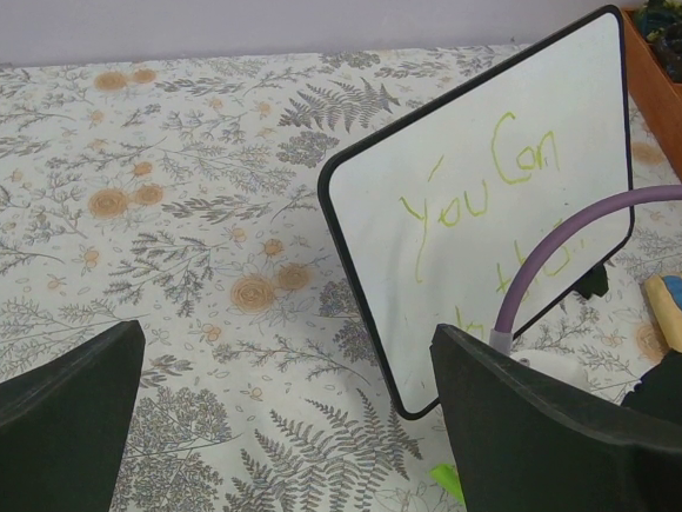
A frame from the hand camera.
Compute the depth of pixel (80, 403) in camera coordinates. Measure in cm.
9.9 cm
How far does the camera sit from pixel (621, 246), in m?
0.489 m
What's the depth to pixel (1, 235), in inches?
17.8 in
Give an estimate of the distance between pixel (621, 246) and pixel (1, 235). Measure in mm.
582 mm
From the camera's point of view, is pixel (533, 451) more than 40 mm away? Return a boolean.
True
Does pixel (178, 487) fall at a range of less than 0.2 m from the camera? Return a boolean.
False
